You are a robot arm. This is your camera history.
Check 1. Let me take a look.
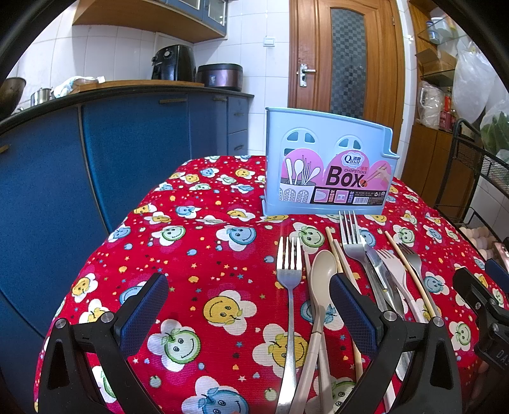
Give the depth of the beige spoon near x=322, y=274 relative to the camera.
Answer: 15.1 cm
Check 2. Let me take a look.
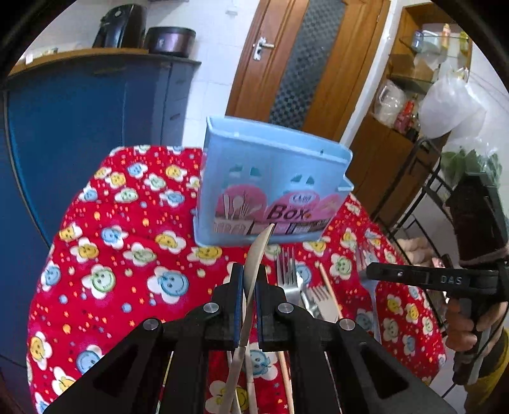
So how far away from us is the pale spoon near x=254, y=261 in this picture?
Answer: 10.6 cm
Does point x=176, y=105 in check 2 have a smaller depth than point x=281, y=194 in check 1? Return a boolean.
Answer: false
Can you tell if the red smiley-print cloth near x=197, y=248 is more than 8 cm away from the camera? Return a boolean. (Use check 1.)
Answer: true
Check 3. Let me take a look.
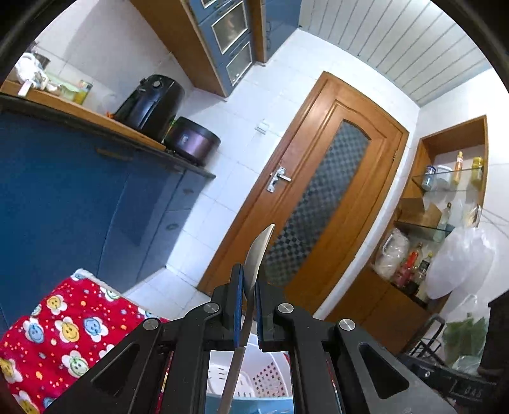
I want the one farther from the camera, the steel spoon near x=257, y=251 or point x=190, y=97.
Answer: point x=190, y=97
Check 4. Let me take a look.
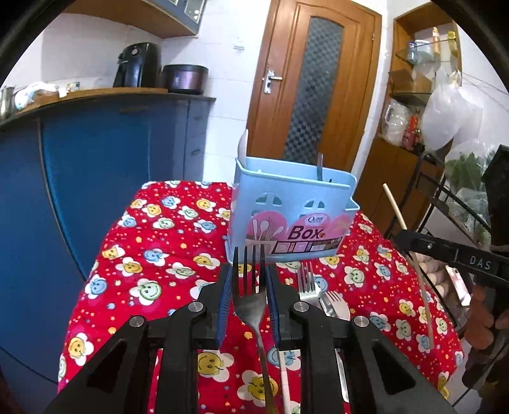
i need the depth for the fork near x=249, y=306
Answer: 11.4 cm
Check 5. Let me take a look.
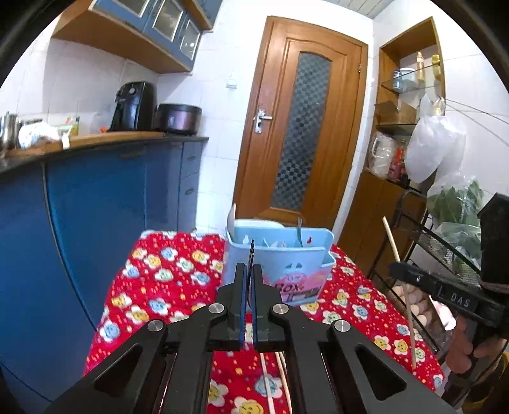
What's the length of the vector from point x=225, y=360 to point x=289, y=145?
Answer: 139.6 cm
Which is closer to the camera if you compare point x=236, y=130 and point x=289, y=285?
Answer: point x=289, y=285
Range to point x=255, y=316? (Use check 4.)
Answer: 11.3 cm
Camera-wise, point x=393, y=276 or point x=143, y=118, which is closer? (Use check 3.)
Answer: point x=143, y=118
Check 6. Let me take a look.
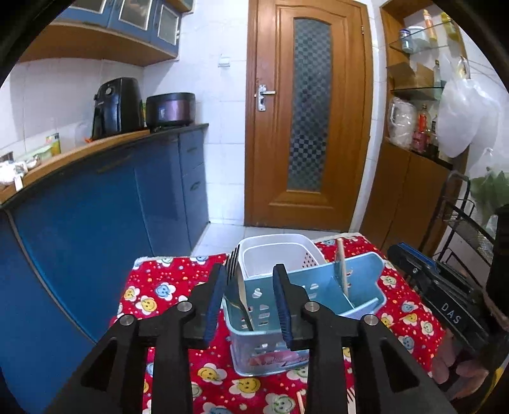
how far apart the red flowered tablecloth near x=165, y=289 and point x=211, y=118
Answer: 119.6 cm
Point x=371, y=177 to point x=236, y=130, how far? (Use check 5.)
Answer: 101.4 cm
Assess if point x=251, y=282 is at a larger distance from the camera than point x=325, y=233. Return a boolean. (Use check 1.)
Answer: false
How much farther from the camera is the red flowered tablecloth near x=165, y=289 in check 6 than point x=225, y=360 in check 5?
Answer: 10.3 cm
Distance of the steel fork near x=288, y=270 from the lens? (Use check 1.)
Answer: 17.3 cm
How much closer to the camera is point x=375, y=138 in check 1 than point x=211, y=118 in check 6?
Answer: 100.5 cm
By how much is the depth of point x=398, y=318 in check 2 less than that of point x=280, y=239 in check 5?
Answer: 13.4 cm
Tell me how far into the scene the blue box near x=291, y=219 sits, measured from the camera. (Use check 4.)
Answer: 24.1 cm
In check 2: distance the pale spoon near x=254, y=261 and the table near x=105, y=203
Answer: 24.6 cm
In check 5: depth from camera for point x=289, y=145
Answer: 135.9 cm
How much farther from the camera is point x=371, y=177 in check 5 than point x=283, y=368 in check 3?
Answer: 90.0 cm
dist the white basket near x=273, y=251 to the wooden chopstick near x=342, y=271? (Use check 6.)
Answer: 17.6 cm
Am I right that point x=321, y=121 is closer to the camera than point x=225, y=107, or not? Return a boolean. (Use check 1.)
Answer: true
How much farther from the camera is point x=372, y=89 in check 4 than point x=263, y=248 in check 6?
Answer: 68.0 cm
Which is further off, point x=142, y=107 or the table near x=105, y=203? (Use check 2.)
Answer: point x=142, y=107
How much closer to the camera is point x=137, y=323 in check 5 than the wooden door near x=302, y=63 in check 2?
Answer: 74.1 cm
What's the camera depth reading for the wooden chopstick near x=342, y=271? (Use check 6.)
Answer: 18.0 cm
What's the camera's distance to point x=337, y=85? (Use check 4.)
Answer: 106.6 cm
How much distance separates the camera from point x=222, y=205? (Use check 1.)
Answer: 28.7 cm
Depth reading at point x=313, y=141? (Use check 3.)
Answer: 120.1 cm
